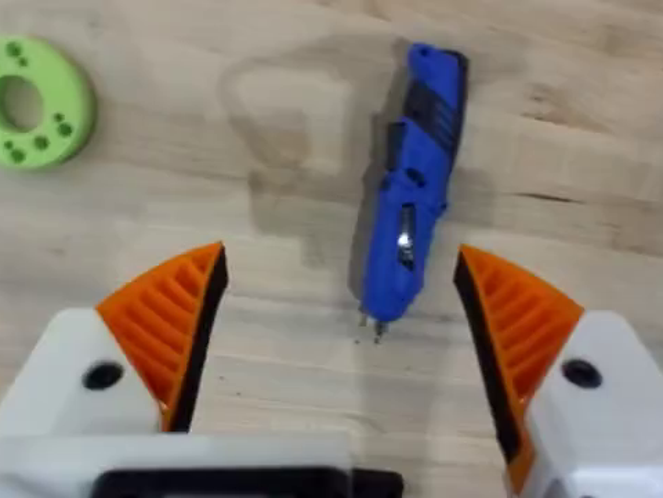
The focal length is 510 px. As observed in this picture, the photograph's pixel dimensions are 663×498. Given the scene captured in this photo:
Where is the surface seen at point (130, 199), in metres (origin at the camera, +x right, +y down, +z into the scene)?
(-0.153, -0.037, 0.383)

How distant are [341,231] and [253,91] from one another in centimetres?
12.6

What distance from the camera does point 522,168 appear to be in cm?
40.6

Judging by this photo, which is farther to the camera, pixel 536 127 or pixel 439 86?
pixel 536 127

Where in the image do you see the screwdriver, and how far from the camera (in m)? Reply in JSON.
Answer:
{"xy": [415, 181], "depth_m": 0.360}

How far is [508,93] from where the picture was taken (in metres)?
0.389

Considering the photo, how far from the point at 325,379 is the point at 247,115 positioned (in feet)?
0.759

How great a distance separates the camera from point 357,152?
0.390 meters

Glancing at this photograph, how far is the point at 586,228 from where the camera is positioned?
1.399 feet

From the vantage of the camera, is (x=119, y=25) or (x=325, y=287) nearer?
(x=119, y=25)

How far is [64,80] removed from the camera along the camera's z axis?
337mm

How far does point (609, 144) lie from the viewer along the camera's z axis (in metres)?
0.408

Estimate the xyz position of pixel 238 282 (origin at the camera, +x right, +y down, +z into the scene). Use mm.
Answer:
(-76, 27, 410)

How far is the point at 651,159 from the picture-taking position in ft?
1.361

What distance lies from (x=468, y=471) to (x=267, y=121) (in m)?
0.373

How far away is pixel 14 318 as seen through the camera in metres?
0.401

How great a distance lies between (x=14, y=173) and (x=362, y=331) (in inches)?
11.63

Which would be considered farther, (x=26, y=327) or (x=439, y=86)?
(x=26, y=327)
